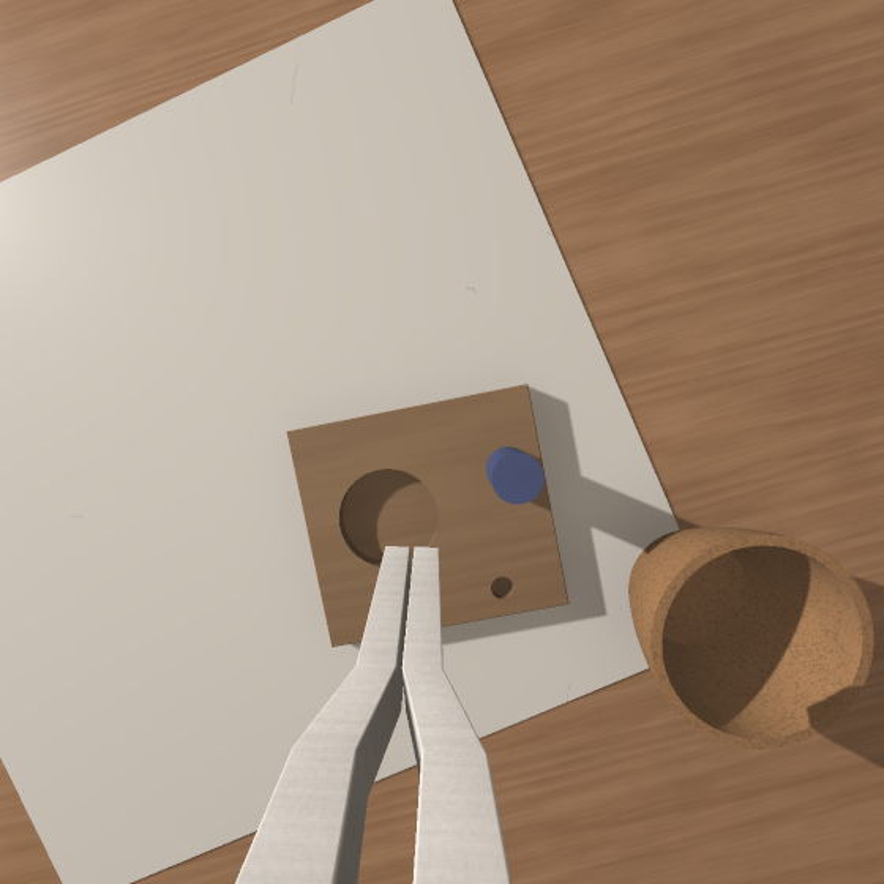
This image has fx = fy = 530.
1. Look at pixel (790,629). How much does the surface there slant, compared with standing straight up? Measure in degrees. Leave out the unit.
12
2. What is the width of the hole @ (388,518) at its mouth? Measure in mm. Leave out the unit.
46
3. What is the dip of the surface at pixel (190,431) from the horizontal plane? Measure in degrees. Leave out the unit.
0
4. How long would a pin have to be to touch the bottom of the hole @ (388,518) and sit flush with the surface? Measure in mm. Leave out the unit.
9
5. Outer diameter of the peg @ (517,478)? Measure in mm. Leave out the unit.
20
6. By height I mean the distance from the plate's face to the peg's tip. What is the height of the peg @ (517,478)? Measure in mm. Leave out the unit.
37
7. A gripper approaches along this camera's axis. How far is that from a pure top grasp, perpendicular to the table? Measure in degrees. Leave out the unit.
3
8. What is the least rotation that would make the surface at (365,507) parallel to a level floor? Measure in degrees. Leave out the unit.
0
